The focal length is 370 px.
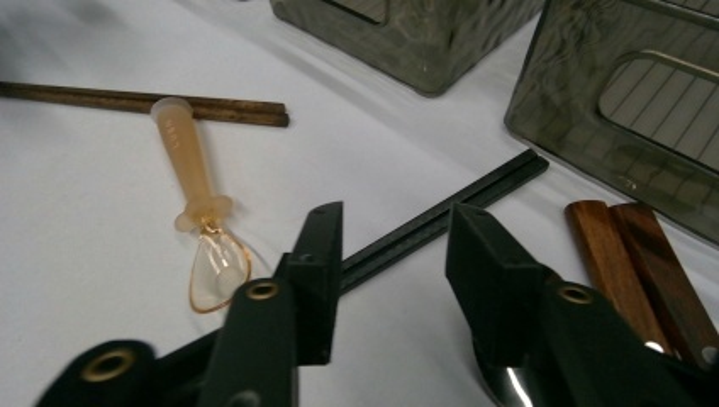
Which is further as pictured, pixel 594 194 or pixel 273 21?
pixel 273 21

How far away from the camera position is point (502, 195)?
0.166 m

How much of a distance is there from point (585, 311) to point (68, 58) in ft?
1.105

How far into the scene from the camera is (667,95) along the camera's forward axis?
0.190 meters

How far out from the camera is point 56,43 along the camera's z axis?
10.65 inches

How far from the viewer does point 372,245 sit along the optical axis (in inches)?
6.17

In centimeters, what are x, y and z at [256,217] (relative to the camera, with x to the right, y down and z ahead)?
(-4.8, 0.6, 17.2)

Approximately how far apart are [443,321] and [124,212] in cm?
15.8

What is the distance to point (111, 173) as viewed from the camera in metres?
0.195

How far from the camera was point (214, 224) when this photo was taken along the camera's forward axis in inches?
6.55

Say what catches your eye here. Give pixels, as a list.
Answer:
- black chopsticks (441, 223)

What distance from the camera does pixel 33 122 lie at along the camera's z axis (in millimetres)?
224

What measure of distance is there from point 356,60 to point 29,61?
0.236 metres

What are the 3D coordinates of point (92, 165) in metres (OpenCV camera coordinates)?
(-0.146, -0.022, 0.200)

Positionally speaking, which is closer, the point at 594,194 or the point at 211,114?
the point at 594,194

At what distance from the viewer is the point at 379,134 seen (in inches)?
7.63

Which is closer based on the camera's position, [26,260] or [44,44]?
[26,260]

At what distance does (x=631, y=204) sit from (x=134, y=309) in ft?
0.696
